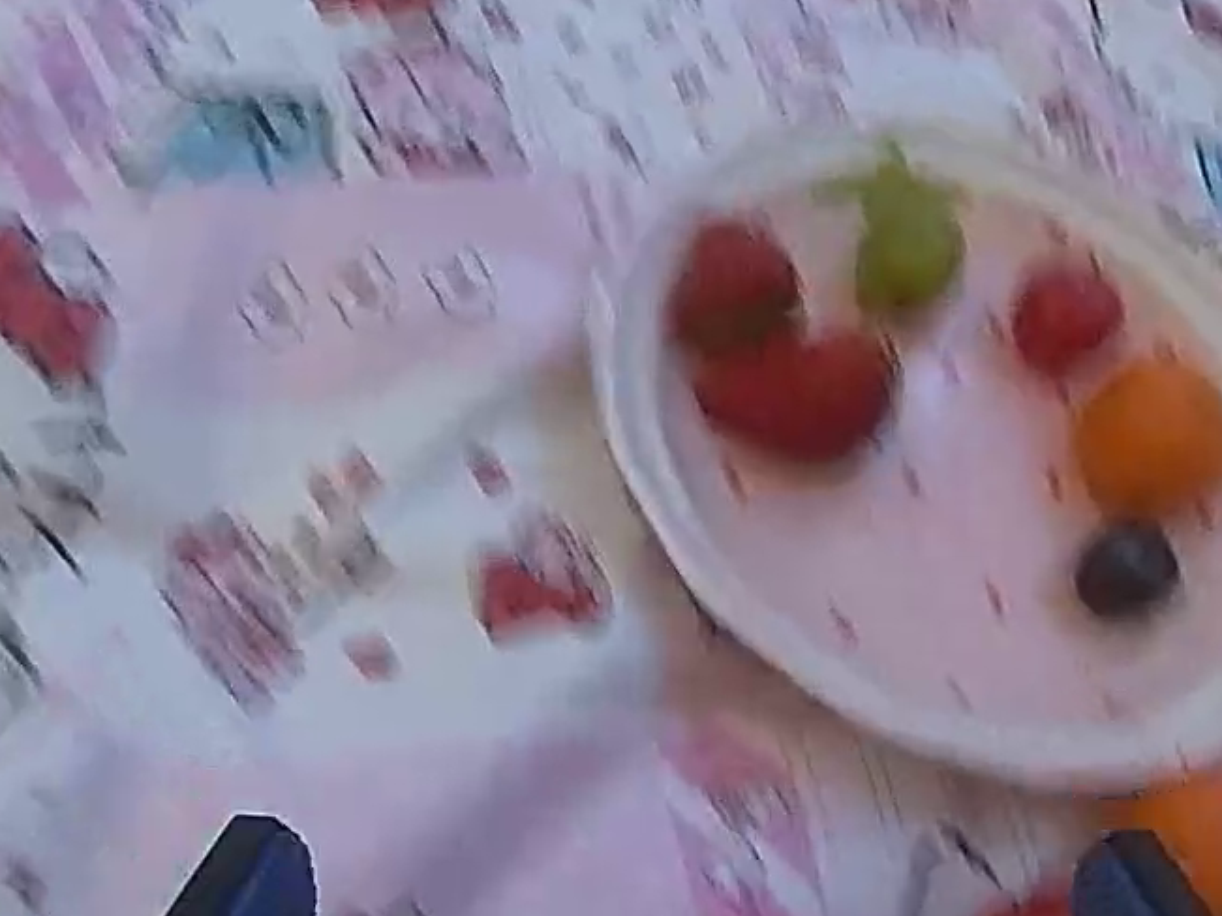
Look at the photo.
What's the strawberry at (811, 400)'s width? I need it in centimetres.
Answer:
about 2.9 centimetres
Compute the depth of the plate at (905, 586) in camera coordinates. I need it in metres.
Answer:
about 0.269 metres
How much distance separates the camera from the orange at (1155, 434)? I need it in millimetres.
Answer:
about 273 millimetres
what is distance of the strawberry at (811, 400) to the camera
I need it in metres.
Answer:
about 0.263 metres
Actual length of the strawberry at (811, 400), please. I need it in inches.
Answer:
about 1.8 inches
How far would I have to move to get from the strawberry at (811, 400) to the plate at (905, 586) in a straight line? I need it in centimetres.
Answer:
about 4.9 centimetres
